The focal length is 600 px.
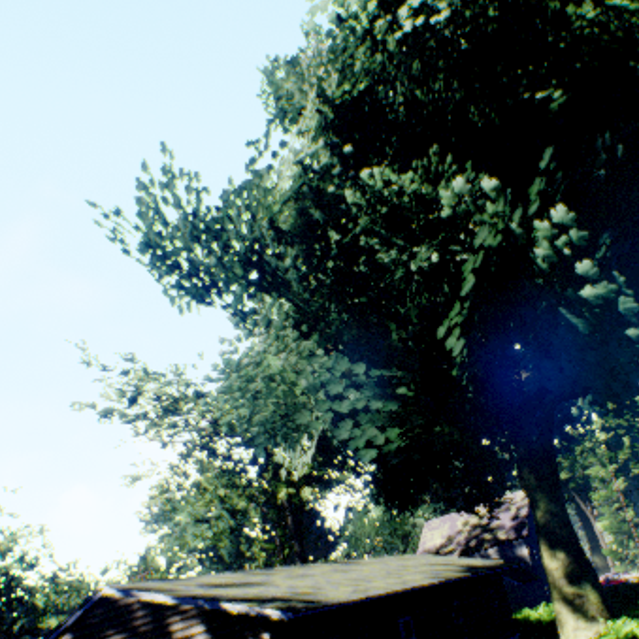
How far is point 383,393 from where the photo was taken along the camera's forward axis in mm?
20226

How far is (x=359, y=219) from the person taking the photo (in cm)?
1515

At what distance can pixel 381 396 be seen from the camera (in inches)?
788

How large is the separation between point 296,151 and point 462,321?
20.2 feet

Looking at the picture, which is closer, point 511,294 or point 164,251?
point 511,294

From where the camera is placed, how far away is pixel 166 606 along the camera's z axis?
17501mm

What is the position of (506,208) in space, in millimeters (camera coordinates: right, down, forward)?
(4032, -2332, 12628)

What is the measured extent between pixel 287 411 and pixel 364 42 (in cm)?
1164

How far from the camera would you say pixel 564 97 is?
16595 mm

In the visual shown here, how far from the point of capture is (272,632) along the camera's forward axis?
1550 cm

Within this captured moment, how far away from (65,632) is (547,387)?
640 inches

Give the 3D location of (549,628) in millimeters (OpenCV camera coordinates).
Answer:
(13886, 18785, 33034)

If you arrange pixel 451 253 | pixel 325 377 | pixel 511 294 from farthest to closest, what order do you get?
pixel 325 377, pixel 451 253, pixel 511 294

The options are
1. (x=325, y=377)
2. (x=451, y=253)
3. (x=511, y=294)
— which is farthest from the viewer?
(x=325, y=377)

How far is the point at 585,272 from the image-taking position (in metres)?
11.6

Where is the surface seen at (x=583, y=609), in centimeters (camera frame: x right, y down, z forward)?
(894, 989, 1839)

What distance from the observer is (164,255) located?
17.3 metres

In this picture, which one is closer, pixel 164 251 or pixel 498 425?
pixel 498 425

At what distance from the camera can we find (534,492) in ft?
68.0

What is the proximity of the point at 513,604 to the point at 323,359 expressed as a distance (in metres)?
31.8

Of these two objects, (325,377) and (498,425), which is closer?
(498,425)

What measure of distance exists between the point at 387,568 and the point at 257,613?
1193 centimetres

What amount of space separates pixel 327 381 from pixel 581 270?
1139cm
